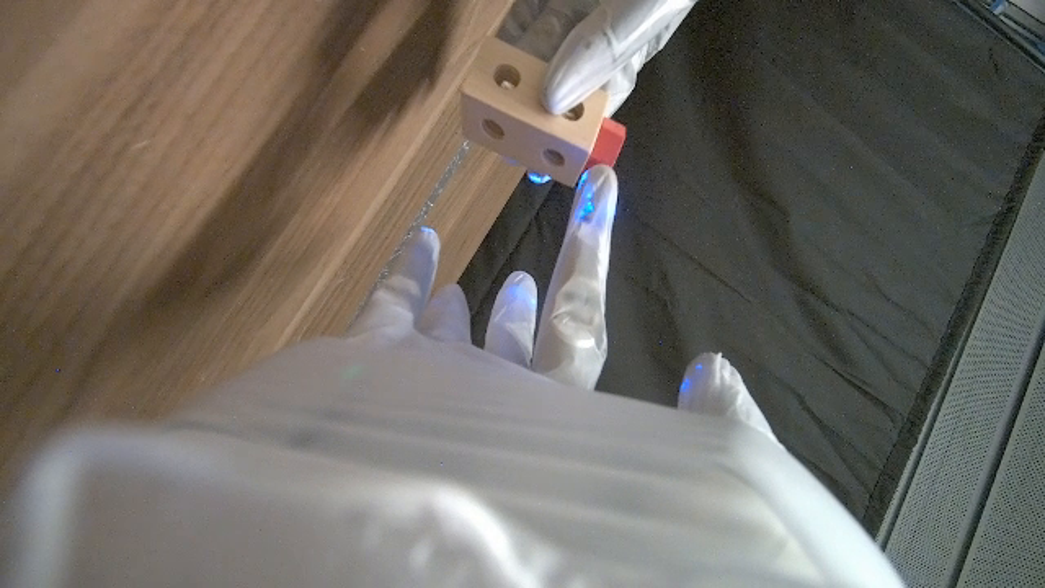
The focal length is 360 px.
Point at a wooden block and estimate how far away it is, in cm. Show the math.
Pixel: (546, 139)
Endpoints: (465, 80), (593, 143)
Size in pixels = sqrt((593 - 465)^2 + (143 - 80)^2) = 143 px
Physical size: about 6.0 cm
Distance = focal length * physical size / size in pixels = 360 * 6.0 / 143 = 15.1 cm
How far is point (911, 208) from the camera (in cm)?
70.6
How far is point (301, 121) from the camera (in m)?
0.187
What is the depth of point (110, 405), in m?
0.173
